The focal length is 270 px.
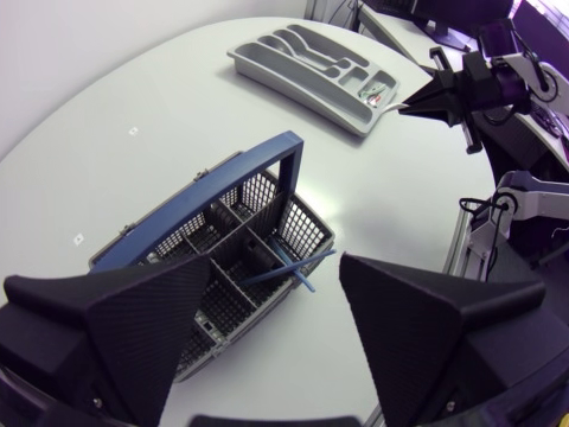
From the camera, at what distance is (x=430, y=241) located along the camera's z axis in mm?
430

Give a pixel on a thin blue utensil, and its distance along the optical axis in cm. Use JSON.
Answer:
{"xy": [295, 267], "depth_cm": 25.0}

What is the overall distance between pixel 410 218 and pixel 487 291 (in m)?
0.434

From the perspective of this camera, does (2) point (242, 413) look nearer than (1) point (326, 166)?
Yes

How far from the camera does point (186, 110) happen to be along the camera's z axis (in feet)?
1.600

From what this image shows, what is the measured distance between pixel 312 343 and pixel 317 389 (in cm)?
6.7

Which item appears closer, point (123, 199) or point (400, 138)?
point (123, 199)

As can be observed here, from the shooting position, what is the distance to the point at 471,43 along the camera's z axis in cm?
111.6

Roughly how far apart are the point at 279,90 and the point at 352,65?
20.8cm

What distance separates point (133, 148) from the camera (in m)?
0.428

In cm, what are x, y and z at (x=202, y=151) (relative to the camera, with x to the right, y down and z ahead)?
(-14.4, -10.8, 44.7)

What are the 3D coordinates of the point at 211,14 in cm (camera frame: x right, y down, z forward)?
(-24.2, -66.5, 70.1)

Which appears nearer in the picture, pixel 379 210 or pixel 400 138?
pixel 379 210

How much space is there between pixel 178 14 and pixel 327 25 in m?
0.521

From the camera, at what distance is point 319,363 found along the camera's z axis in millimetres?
318

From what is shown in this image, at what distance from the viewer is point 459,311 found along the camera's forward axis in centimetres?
4.3

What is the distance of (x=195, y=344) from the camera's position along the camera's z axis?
0.296 m

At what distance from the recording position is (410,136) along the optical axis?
1.804 feet
